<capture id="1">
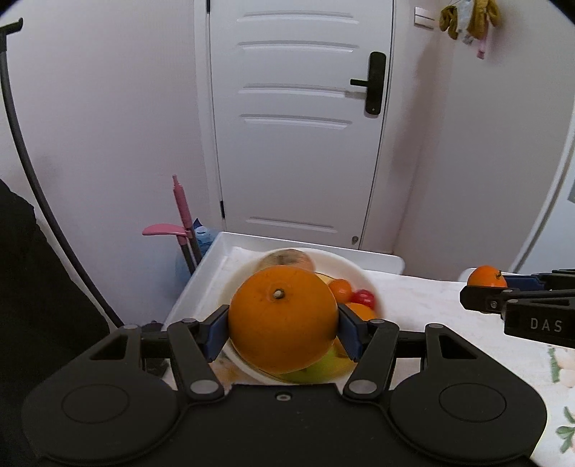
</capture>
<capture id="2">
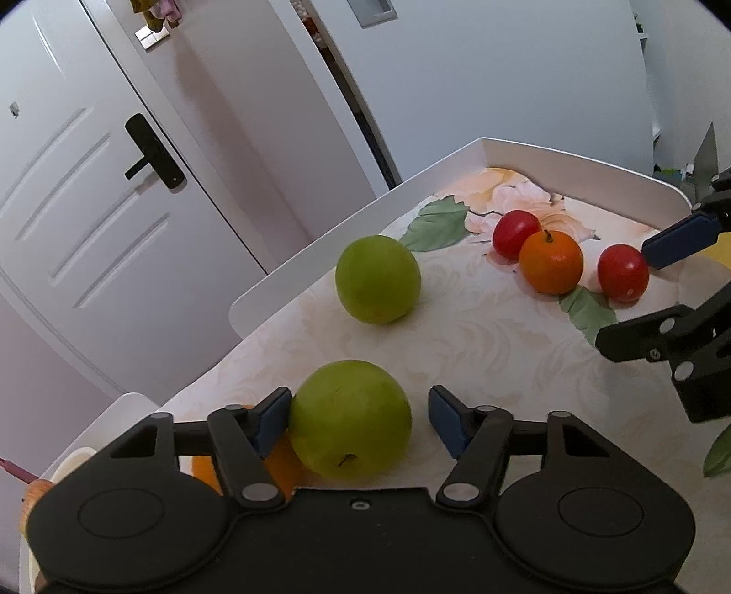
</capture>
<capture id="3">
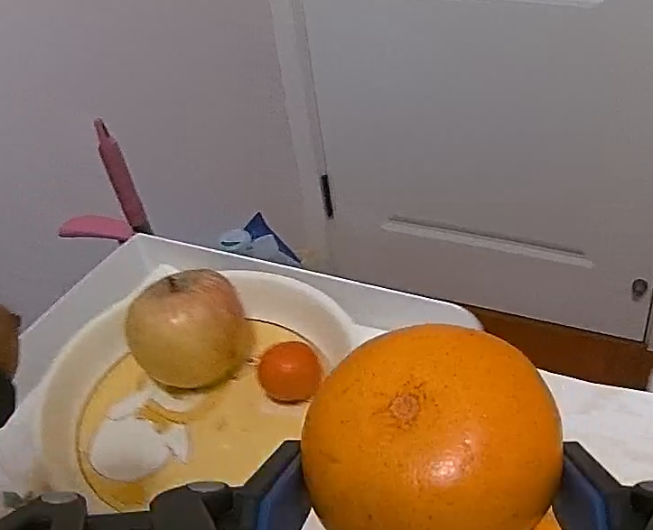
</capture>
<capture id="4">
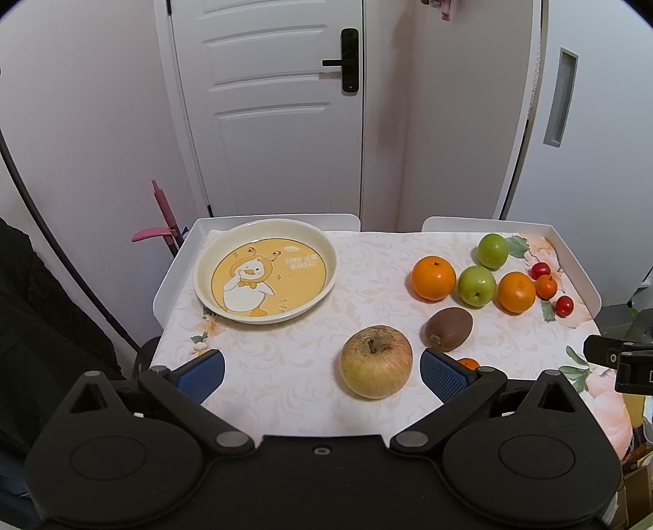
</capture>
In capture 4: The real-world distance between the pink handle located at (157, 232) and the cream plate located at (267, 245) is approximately 31.1 cm.
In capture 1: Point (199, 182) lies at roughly 122.8 cm from the camera.
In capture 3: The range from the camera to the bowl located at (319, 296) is 41.4 cm.
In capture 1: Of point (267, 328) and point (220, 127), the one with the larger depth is point (220, 127).
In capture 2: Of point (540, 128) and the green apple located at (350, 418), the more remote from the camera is point (540, 128).
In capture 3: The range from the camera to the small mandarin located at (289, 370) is 37.0 cm.
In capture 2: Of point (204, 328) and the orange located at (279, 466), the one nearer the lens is the orange located at (279, 466).
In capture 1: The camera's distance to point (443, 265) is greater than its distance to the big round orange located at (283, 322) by 63.0 cm.
